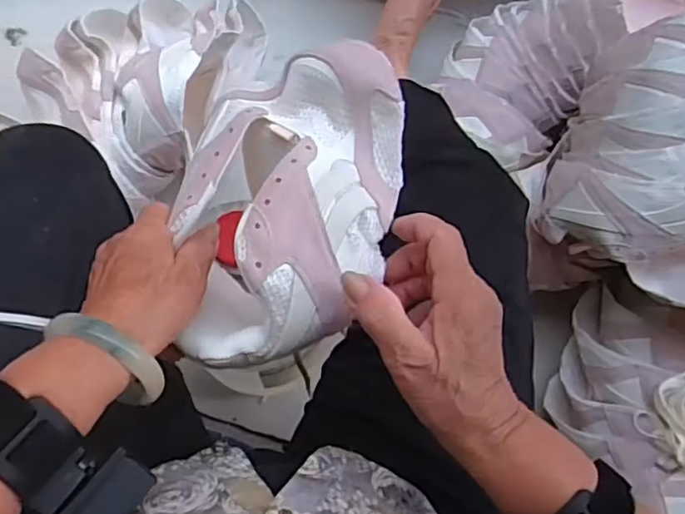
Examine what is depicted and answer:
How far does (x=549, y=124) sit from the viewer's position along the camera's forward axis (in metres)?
0.773

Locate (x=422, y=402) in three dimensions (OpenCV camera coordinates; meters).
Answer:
(0.041, 0.074, 0.315)

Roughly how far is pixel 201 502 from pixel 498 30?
66.0 centimetres

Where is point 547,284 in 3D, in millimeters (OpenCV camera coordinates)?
(249, 34, 754)

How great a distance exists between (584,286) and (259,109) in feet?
1.750

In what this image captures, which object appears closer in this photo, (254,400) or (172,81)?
(172,81)

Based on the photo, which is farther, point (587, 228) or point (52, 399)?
point (587, 228)

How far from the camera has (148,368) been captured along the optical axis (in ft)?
1.053

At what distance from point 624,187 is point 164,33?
0.523 metres

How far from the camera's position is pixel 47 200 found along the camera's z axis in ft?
1.348

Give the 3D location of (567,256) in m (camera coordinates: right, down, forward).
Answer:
(0.256, 0.000, 0.706)

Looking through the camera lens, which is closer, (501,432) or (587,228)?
(501,432)

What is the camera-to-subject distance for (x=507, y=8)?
798 mm

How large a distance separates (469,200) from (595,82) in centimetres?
25.9

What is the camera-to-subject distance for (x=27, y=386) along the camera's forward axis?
282 mm

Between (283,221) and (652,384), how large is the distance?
1.661ft

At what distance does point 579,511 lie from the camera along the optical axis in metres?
0.297

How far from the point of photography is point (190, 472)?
0.362 meters

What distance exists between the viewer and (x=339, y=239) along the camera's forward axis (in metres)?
0.339

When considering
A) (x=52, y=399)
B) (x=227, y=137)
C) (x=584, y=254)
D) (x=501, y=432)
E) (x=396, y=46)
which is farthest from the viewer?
(x=396, y=46)

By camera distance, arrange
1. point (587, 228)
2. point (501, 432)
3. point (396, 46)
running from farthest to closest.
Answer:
1. point (396, 46)
2. point (587, 228)
3. point (501, 432)

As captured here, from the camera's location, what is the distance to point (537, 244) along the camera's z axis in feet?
2.333

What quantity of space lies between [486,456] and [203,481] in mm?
159
